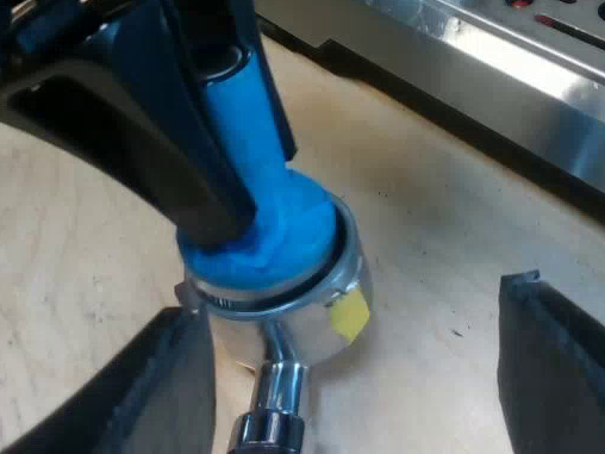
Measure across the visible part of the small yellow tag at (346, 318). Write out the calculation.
Physical size: about 1.4 cm
Edge pixels: (335, 330), (365, 300)
Size in pixels = sqrt((365 - 335)^2 + (330 - 300)^2) = 42 px
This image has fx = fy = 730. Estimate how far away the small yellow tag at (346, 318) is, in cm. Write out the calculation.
Depth = focal length * physical size / size in pixels = 730 * 1.4 / 42 = 24.3 cm
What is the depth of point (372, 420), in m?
0.237
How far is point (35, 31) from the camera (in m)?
0.160
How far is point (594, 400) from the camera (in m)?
0.086
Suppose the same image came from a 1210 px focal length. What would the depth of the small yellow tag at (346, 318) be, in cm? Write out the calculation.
Depth = focal length * physical size / size in pixels = 1210 * 1.4 / 42 = 40.3 cm
